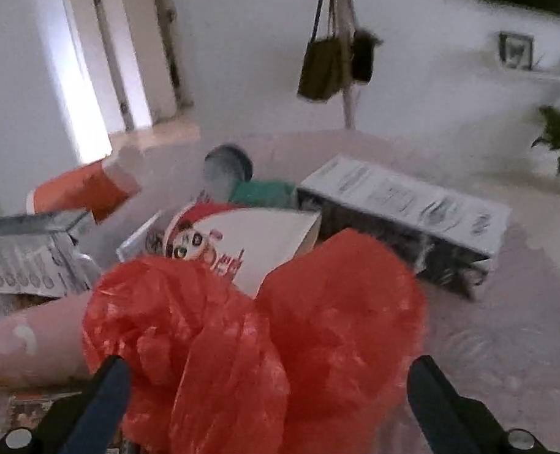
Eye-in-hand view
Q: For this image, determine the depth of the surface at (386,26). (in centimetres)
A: That's 143.6 cm.
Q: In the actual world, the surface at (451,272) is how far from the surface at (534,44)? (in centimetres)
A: Roughly 187.0 cm.
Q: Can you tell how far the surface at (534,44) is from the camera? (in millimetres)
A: About 1367 mm from the camera.
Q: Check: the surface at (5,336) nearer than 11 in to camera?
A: Yes.
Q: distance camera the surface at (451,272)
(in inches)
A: 8.1 in from the camera.
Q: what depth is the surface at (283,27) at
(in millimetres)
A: Maybe 1474 mm.
